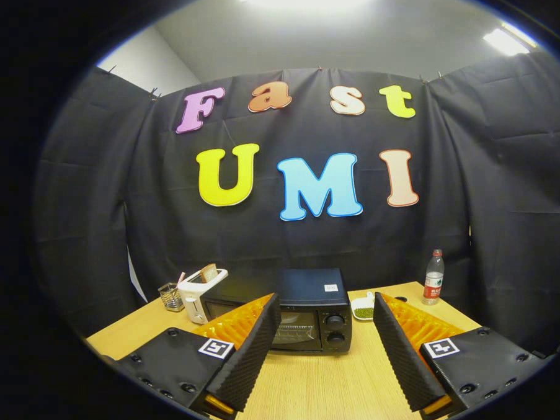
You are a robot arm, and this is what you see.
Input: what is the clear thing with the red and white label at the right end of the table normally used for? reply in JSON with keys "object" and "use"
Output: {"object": "plastic bottle", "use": "holding a drink"}
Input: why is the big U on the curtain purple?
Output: It's not purple, it's yellow.
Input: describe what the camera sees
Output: A fisheye view over a gripper's two jaws shows a light wood table with a black toaster oven, a white toaster, a mesh holder and a bottle, in front of a black curtain with colourful letters reading "Fast UMI".
Input: What is the true 3D distance from the surface at x=216, y=134 to the surface at x=286, y=308? Answer in a sentence.
Output: I get 95.5 cm.
